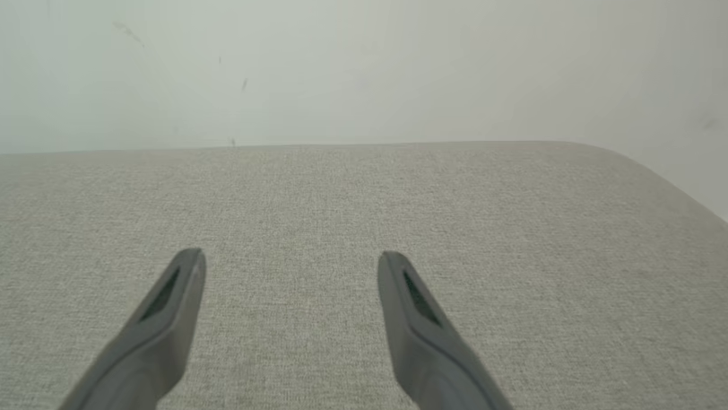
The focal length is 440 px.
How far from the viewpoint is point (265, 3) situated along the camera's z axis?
581mm

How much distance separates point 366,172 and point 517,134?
1.408 ft

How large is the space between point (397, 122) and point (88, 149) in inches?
19.81

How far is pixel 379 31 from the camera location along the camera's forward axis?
0.619 m

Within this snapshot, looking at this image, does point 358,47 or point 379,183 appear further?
point 358,47

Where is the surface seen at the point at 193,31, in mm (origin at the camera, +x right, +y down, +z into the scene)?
(-239, -244, 587)

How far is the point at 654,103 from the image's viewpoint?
0.730 meters

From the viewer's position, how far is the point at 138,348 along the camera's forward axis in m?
0.070

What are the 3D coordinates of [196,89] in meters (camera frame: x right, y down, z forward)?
(-0.250, -0.174, 0.631)

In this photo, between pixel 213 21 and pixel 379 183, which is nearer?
pixel 379 183

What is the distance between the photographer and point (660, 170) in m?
0.810

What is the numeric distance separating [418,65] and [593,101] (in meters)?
0.278

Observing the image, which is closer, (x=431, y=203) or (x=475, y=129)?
(x=431, y=203)

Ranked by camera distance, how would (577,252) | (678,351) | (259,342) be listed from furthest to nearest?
1. (577,252)
2. (678,351)
3. (259,342)

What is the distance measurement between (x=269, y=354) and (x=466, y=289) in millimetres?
115

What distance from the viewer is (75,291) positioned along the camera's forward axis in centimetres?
21.9

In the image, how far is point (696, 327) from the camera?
0.824 feet

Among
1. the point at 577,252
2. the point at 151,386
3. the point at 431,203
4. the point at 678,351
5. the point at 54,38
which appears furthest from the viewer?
the point at 54,38

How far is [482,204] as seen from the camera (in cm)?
33.6

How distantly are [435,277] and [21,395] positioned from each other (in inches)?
8.32

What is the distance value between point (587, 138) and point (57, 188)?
2.426 ft

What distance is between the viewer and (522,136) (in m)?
0.729

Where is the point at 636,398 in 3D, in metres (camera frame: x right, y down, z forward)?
(0.118, 0.085, 0.209)
